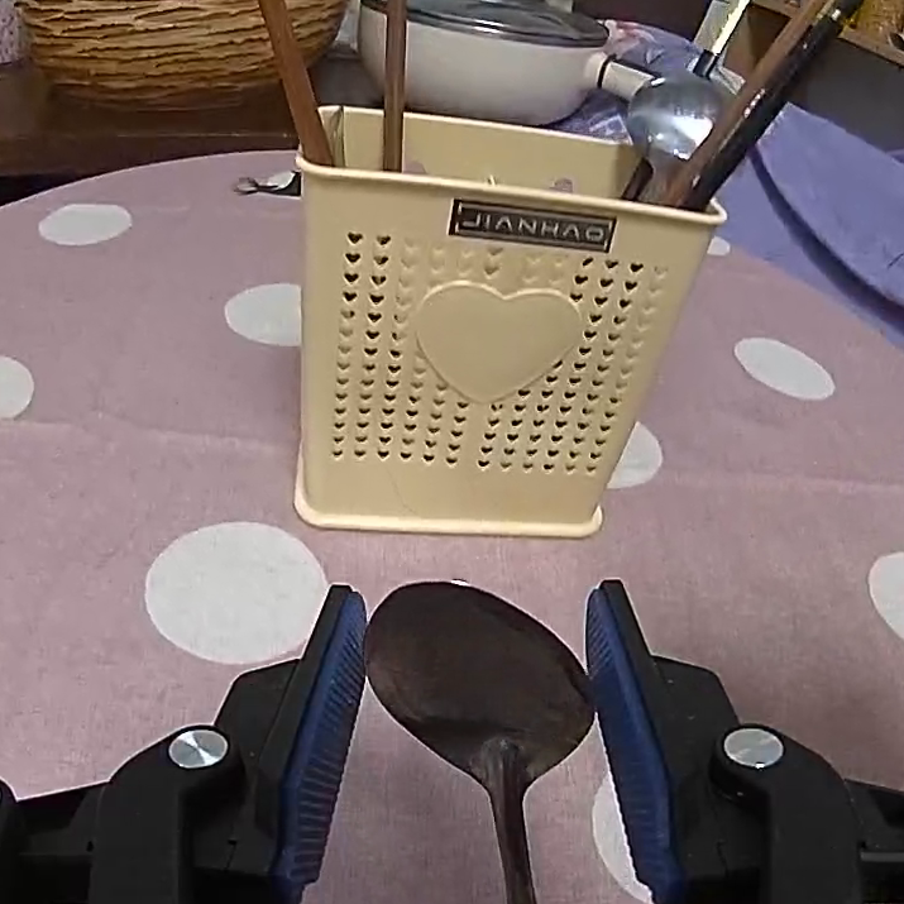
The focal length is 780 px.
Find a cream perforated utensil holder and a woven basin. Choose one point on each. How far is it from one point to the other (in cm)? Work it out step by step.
Cream perforated utensil holder: at (484, 309), depth ≈ 25.7 cm
Woven basin: at (148, 28), depth ≈ 62.3 cm
Gap across the image ≈ 45.0 cm
Depth gap = 62.3 - 25.7 = 36.6 cm
Distance = √(gap across the image² + depth gap²) = √(45.0² + 36.6²) = 58.0 cm
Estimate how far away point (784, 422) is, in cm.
43.5
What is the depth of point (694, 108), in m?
0.277
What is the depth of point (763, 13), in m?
1.174
